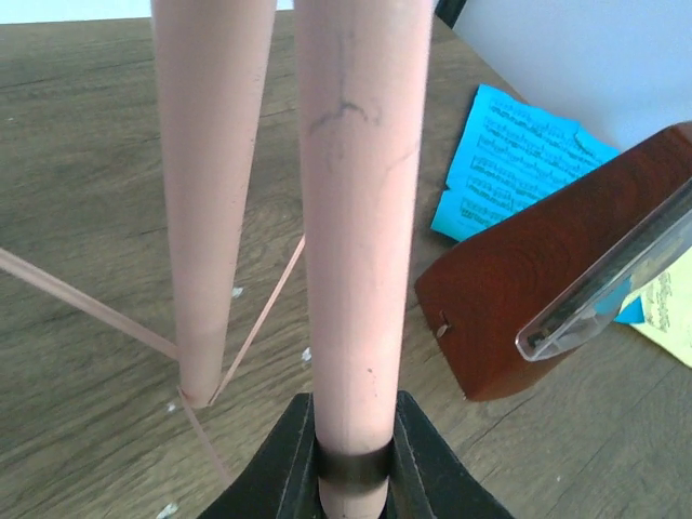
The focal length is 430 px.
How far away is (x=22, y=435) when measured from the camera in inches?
8.65

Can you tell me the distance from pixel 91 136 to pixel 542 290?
0.350 m

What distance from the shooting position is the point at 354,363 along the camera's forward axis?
63 millimetres

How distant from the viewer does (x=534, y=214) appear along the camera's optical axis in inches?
9.63

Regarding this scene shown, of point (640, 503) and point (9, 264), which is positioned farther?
point (640, 503)

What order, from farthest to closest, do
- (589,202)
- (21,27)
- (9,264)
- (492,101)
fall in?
(492,101), (21,27), (9,264), (589,202)

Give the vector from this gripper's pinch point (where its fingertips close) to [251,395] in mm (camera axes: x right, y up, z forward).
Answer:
(-63, -48, 170)

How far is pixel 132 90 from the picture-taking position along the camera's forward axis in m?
0.375

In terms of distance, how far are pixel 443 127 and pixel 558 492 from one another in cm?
37.1

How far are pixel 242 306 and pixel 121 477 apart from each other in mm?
120

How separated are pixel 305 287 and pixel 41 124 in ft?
0.795

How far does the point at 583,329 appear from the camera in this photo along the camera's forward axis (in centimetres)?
27.0

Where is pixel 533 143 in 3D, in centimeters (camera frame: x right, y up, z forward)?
(22.3, 14.6, 51.4)

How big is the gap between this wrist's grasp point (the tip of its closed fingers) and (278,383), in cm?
19.0

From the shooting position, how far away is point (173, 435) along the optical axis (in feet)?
0.789

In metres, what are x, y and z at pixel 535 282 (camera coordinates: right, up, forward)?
(0.109, -0.011, 0.247)

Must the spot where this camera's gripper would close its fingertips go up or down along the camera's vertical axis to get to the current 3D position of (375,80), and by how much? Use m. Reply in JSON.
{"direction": "up", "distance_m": 0.054}

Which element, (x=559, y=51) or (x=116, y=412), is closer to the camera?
(x=116, y=412)

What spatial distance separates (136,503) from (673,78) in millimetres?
653

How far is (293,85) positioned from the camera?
44.4 centimetres

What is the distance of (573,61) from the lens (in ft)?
1.854

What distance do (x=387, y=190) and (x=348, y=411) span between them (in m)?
0.036

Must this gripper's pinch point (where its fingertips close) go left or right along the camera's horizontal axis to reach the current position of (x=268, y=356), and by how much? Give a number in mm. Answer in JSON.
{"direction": "left", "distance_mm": 55}

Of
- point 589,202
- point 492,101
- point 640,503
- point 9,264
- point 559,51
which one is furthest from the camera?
point 559,51

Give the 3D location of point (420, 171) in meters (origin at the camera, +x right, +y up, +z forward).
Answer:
(0.071, 0.093, 0.430)

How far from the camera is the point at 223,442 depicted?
0.807ft

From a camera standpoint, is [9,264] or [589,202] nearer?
[589,202]
